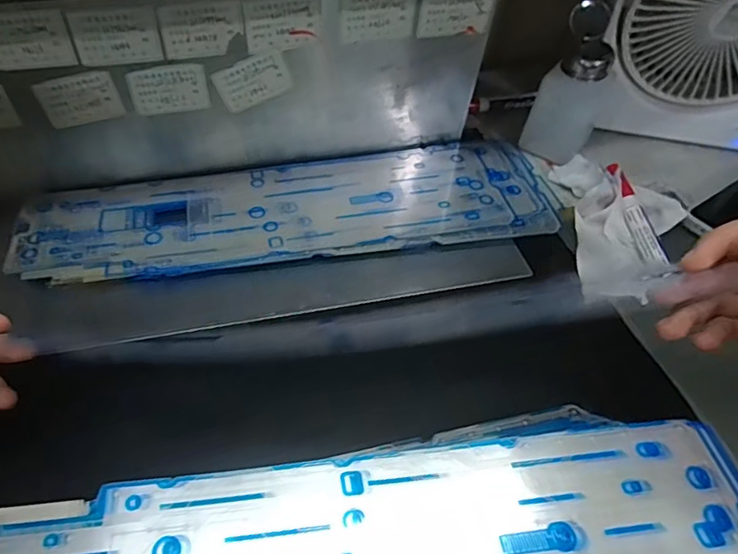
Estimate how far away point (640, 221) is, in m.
0.425
